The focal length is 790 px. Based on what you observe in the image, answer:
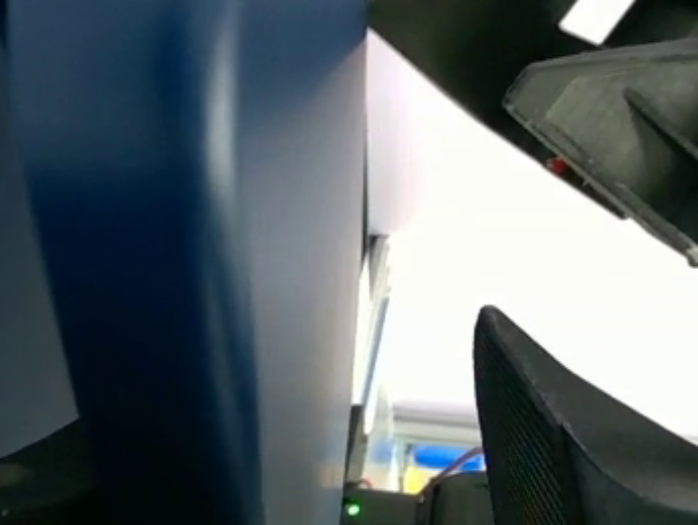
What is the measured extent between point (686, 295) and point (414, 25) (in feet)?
2.133

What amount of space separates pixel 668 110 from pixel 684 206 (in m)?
0.032

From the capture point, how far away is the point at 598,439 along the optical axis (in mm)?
82

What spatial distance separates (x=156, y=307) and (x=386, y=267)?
30.87 inches

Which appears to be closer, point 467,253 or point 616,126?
point 616,126

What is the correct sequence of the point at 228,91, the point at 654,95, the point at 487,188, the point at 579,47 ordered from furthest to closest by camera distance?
the point at 487,188 → the point at 579,47 → the point at 654,95 → the point at 228,91

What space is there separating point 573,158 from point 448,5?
3.95 inches

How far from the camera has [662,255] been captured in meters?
0.801

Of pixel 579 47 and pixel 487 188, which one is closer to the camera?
pixel 579 47

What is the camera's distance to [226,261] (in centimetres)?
6.2

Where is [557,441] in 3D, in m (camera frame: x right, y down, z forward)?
(0.022, 0.018, 0.082)

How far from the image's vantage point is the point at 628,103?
0.212 m

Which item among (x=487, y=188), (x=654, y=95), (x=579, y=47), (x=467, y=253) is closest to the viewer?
(x=654, y=95)

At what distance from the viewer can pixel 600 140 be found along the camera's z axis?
0.215 meters

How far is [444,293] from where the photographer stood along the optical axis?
2.915 ft

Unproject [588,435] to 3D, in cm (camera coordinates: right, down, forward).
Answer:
(2.5, 1.8, 8.4)

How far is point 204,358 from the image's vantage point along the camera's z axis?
6.5cm

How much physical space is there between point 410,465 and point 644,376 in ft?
1.071

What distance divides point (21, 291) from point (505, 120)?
0.240 m

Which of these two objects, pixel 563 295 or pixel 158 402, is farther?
pixel 563 295

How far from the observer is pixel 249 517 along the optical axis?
0.252ft

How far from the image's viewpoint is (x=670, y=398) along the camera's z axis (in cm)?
93.7

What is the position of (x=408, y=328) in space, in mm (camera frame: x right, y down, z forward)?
(70, 76, 934)
